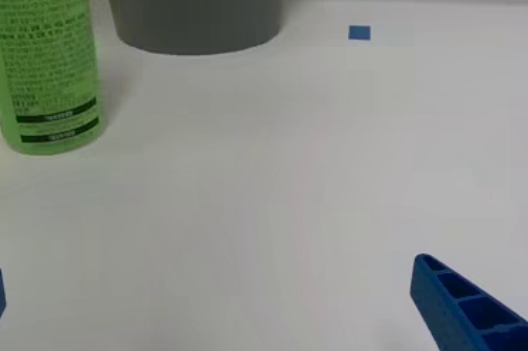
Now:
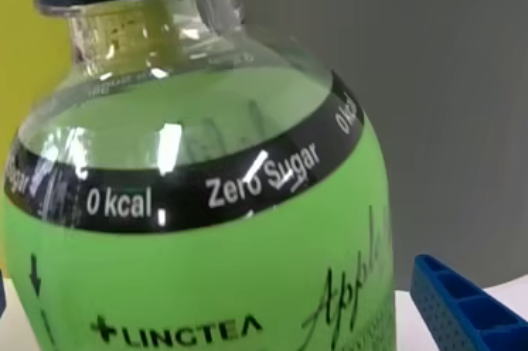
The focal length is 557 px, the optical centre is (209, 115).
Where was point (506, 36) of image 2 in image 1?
out of view
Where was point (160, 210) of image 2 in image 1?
out of view
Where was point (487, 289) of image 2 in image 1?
[213, 56]
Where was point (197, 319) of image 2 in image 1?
out of view
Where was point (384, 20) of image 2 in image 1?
out of view
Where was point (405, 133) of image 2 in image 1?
out of view
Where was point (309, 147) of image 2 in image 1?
out of view
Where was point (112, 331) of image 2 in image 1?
out of view
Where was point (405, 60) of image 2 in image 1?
out of view
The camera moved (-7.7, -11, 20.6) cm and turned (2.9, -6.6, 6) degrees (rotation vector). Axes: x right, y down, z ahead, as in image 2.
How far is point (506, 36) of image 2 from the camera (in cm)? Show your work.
In image 1: out of view, so can't triangulate
Estimated depth: about 19.9 cm
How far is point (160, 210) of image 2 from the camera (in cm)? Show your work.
In image 1: out of view, so can't triangulate
Estimated depth: about 6.5 cm
